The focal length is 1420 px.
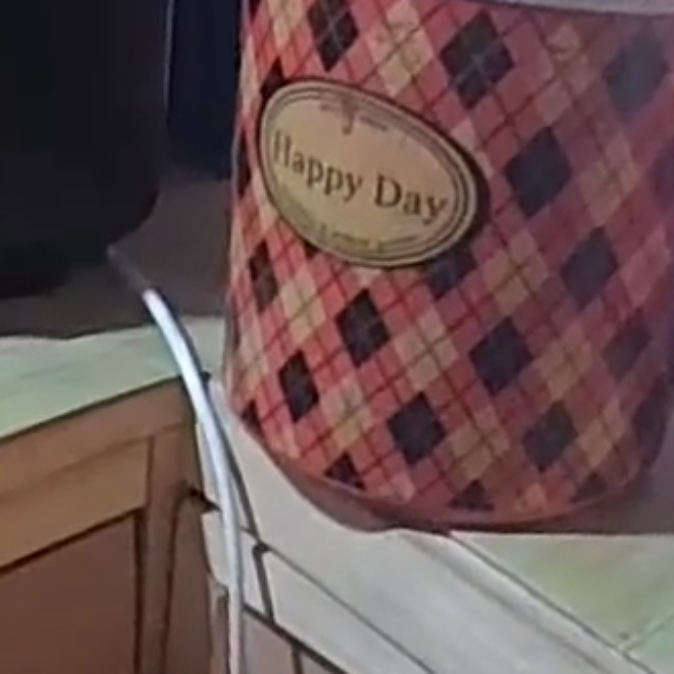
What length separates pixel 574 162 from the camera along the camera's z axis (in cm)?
66.2

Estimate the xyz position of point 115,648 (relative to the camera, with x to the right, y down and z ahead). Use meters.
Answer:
(-0.150, 0.211, 0.954)

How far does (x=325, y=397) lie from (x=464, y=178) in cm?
15.0

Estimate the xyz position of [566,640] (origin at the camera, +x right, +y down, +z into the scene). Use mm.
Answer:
(116, 153, 713)

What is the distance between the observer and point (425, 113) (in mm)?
660

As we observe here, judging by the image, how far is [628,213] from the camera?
690 millimetres

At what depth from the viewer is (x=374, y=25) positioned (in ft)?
2.14

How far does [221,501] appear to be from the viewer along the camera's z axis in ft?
2.87

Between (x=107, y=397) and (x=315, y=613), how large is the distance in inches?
7.21

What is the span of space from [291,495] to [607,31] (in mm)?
344

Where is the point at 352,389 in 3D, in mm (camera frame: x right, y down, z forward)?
(8, 27, 743)

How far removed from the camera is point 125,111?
0.91m

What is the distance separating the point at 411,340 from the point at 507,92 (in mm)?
137

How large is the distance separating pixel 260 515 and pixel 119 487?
9.7 centimetres

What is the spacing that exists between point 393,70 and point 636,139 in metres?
0.12

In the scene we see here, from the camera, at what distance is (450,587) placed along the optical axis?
76.6 centimetres

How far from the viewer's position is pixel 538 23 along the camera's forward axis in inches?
24.93

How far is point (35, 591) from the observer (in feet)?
2.91
